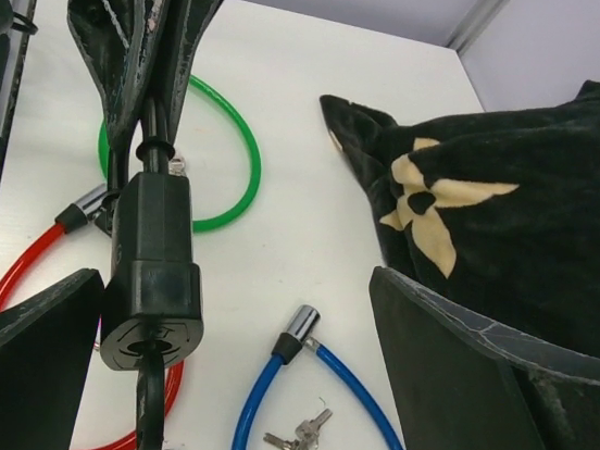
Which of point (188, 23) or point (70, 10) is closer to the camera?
point (188, 23)

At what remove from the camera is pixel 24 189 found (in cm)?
42.7

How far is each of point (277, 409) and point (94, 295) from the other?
327mm

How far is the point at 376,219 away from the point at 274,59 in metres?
0.282

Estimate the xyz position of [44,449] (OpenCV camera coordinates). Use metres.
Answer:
(-0.057, 0.050, 0.098)

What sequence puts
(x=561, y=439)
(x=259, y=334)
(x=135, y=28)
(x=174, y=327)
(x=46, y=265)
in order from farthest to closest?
(x=259, y=334), (x=46, y=265), (x=135, y=28), (x=174, y=327), (x=561, y=439)

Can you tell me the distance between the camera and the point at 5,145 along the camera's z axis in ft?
1.459

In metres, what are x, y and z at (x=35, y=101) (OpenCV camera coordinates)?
(-0.290, -0.136, 0.482)

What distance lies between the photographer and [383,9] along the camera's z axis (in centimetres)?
83.2

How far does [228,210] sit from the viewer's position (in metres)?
0.511

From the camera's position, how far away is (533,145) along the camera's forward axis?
48.3 cm

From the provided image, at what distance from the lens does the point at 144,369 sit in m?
0.129

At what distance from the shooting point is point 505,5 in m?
0.831

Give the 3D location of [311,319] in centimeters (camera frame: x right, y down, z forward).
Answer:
(1.0, 9.1, 45.9)

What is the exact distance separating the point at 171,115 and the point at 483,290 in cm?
37.5

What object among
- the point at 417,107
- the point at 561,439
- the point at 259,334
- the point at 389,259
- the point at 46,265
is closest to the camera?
the point at 561,439

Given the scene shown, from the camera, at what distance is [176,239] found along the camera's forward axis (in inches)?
5.07

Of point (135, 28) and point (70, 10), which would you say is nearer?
point (135, 28)

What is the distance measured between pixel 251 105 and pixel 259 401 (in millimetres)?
371

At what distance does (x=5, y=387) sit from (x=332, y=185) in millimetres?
527

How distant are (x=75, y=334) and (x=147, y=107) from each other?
3.26 inches

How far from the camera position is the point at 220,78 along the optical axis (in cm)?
61.2

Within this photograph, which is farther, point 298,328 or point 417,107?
point 417,107
